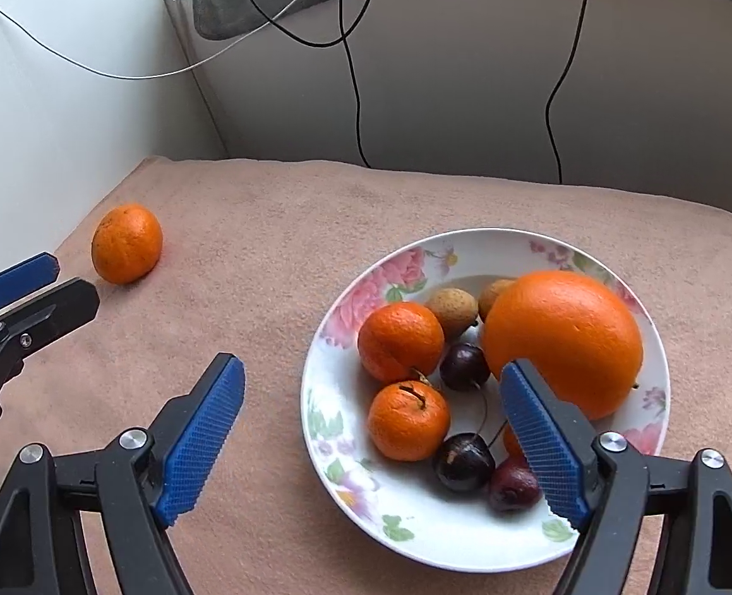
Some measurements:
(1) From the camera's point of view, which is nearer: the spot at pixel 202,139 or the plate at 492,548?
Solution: The plate at 492,548 is nearer the lens.
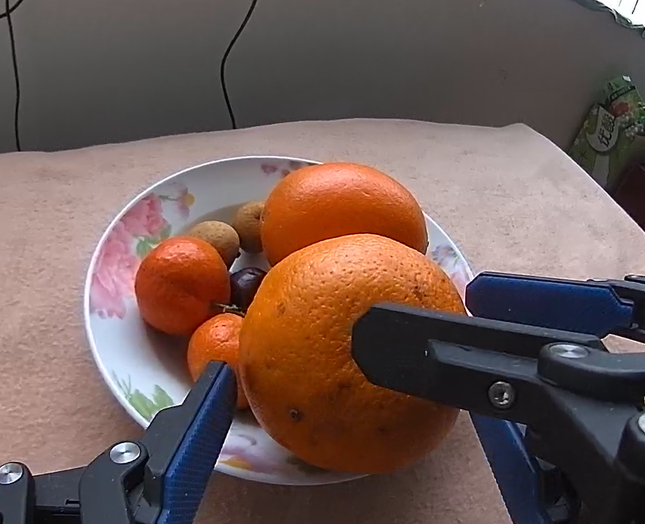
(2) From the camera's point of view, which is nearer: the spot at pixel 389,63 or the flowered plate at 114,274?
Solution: The flowered plate at 114,274 is nearer the lens.
